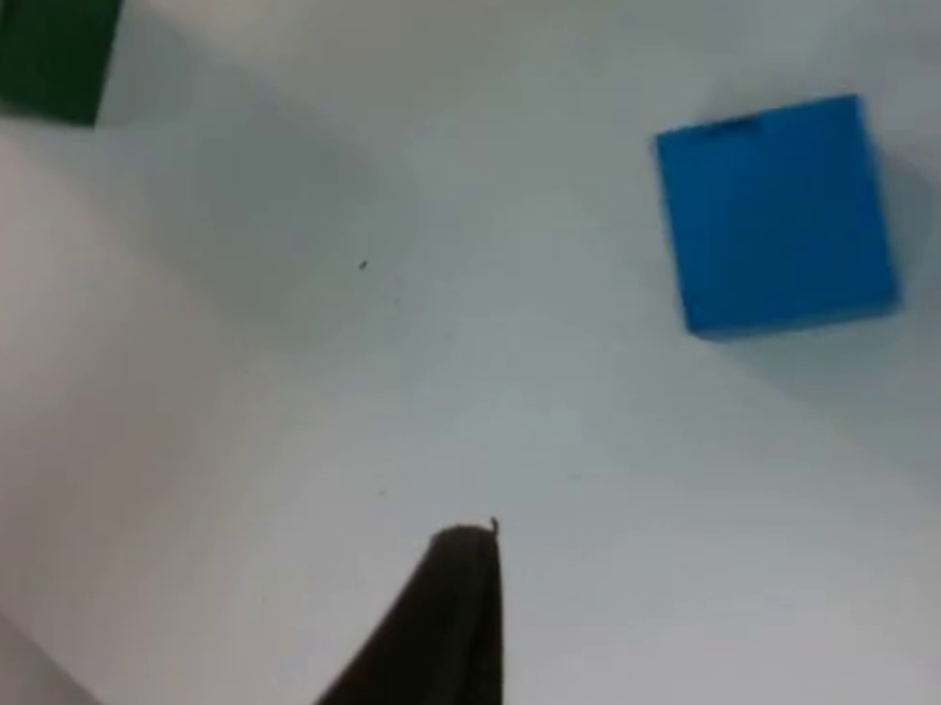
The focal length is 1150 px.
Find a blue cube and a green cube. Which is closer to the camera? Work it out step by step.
Blue cube: pixel (776, 211), depth ≈ 26.7 cm
Green cube: pixel (29, 23), depth ≈ 34.1 cm
Depths: 26.7 < 34.1
Closer: blue cube
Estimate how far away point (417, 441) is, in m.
0.334
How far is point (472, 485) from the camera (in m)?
0.328
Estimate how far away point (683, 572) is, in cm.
31.0
